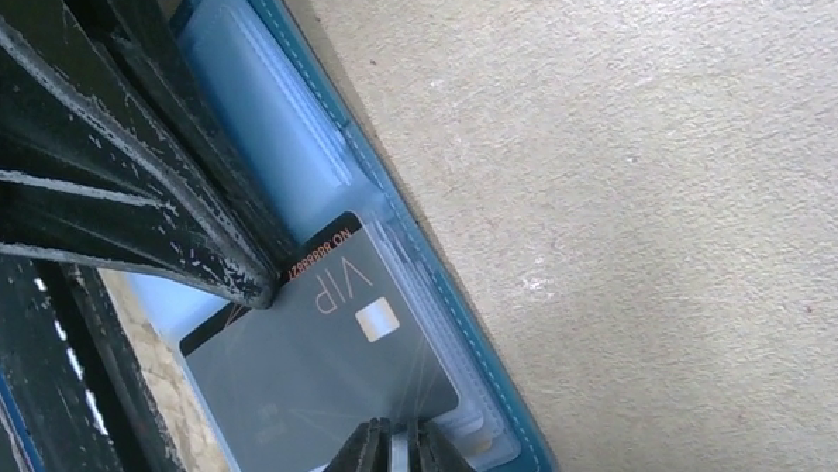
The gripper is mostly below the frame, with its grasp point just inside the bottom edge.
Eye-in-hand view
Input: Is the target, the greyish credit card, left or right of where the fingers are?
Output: left
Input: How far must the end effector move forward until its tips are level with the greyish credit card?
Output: approx. 1.2 inches
